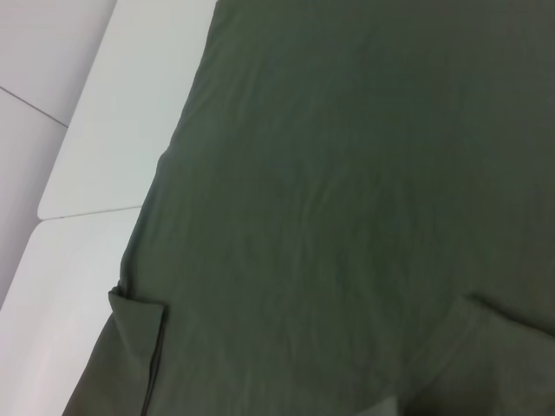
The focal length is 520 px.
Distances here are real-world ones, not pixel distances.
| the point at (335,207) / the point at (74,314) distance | 14.8 in. |
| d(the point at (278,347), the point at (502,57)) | 11.5 in. |
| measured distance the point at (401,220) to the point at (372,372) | 4.6 in. |
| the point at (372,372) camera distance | 14.8 in. |
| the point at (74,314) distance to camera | 25.4 in. |
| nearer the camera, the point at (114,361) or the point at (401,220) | The point at (401,220). |
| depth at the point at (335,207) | 18.0 in. |
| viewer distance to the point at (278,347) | 17.1 in. |
